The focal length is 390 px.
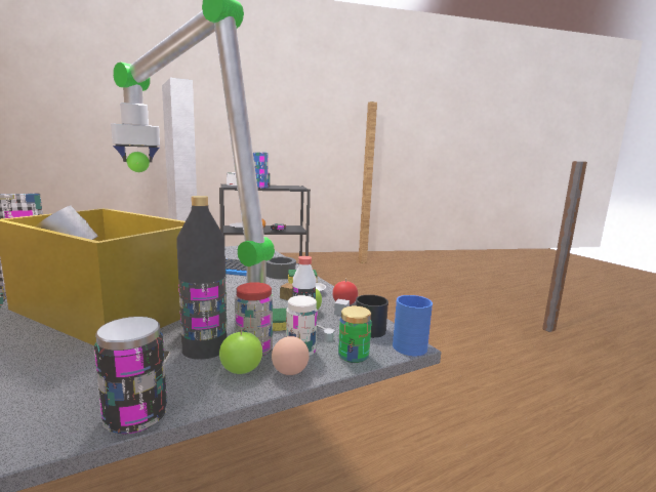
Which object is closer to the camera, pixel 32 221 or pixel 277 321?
pixel 277 321

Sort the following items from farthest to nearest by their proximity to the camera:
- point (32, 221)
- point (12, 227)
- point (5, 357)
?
point (32, 221) → point (12, 227) → point (5, 357)

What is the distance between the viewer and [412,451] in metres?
1.477

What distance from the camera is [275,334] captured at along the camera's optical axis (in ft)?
2.895

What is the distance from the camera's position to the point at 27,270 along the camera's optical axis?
874 millimetres

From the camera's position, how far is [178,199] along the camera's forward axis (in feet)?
8.026

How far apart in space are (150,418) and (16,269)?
59.0 centimetres

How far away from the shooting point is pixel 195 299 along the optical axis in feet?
2.420

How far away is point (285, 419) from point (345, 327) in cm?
104.6

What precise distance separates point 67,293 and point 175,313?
0.722 ft

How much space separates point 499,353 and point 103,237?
6.812ft

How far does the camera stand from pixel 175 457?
1.401m

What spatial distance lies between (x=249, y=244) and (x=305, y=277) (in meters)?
0.173

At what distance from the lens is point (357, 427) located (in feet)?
5.221

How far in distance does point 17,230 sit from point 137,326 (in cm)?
51.8

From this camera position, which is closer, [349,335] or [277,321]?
[349,335]

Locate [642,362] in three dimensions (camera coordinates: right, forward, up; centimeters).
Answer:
(176.4, 221.8, -65.3)

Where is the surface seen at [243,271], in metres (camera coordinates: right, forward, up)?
(-0.275, 1.285, -0.082)

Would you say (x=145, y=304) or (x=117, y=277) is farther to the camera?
(x=145, y=304)

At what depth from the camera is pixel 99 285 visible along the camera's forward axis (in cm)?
75.2

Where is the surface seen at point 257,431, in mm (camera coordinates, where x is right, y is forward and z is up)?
(-276, 1550, -726)

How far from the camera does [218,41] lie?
0.908 metres

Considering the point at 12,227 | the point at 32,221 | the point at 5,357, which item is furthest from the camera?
the point at 32,221
